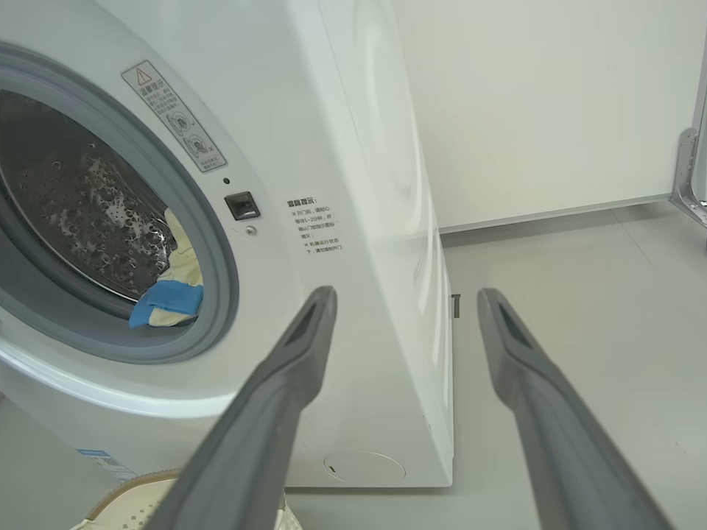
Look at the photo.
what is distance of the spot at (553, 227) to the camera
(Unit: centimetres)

I'd say 88.0 cm.

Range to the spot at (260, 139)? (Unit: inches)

Close to 8.9 in.

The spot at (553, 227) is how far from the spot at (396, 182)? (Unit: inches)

It's about 27.3 in.

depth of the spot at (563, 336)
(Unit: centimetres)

Its depth is about 62.0 cm.

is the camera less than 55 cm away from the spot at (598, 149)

no

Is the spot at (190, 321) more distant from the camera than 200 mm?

yes

